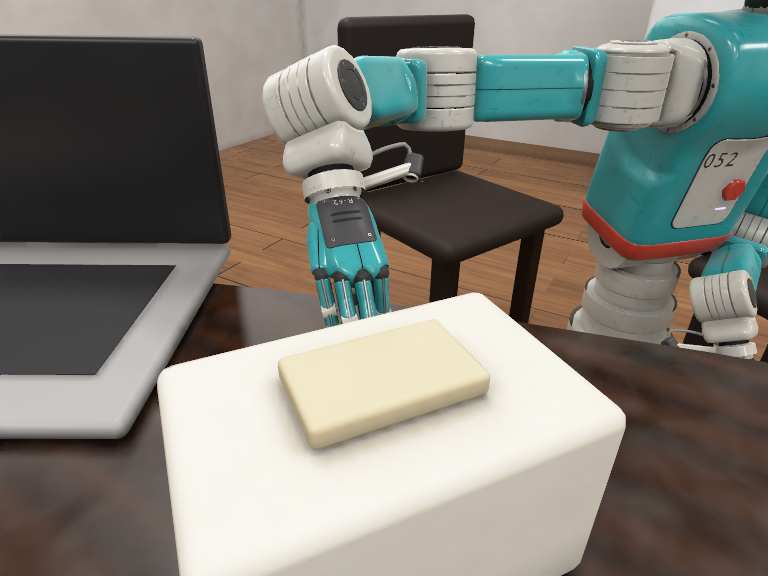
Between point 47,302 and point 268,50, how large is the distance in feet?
12.805

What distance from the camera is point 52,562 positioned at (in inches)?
10.54

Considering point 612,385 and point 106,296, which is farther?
point 106,296

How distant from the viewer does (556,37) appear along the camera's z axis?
127.88 inches

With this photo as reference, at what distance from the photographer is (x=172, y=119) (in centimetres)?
49.6

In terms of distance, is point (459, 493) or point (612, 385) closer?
point (459, 493)

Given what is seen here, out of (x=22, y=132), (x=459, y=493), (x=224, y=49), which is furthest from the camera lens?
(x=224, y=49)

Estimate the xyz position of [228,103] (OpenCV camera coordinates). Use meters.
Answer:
(-1.107, -1.313, 3.668)

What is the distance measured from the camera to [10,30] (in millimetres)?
2416

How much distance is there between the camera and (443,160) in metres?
1.607

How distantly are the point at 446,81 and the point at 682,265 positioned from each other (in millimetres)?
2127

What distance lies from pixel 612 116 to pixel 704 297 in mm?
249

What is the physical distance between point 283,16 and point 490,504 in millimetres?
4369

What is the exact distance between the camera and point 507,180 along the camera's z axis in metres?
3.196

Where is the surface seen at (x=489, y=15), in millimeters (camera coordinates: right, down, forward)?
(693, -1790, 3386)

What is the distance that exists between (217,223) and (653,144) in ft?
1.740

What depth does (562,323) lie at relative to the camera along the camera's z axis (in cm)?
182.8

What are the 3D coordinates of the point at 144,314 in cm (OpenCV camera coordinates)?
(-20.6, 2.3, 44.3)

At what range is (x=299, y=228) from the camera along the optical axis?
252.5 cm

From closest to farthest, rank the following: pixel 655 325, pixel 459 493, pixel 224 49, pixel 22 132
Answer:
pixel 459 493
pixel 22 132
pixel 655 325
pixel 224 49

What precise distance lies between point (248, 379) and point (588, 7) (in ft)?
11.762

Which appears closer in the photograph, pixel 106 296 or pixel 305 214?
pixel 106 296

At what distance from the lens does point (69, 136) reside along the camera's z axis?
1.652 ft
